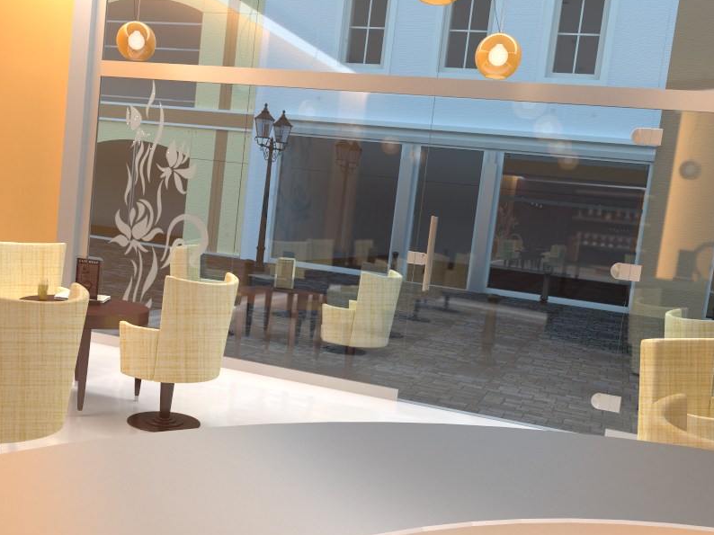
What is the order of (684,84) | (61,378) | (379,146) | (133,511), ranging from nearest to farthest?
(133,511) < (61,378) < (684,84) < (379,146)

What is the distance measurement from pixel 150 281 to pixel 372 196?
227 centimetres

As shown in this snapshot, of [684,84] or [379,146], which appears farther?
[379,146]

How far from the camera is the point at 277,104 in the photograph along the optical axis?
6858 millimetres

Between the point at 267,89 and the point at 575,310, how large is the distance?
3.15 meters

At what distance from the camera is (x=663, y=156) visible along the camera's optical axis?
5927mm

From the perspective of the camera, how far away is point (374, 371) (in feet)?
21.9

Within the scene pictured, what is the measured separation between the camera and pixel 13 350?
11.0 ft

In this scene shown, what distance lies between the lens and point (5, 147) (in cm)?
677

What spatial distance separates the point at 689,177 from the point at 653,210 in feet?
1.09

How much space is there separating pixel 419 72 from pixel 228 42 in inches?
68.5

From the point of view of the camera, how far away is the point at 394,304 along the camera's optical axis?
6.59m

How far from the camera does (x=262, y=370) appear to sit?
698 centimetres

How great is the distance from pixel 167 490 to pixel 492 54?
4.55m

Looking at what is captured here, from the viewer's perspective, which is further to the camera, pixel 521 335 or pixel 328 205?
pixel 328 205

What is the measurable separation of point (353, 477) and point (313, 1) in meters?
6.02

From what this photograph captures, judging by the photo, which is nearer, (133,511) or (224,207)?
(133,511)

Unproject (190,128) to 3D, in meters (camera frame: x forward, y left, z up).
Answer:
(7.13, 1.49, 1.25)

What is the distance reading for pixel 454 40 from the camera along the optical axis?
20.9 feet

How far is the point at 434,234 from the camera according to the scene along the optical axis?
6.47 m

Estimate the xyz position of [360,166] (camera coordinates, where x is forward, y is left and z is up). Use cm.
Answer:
(665, -2, 83)

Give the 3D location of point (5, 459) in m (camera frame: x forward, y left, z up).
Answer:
(1.18, 0.53, -0.29)

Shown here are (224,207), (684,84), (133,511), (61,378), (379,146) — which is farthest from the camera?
(224,207)
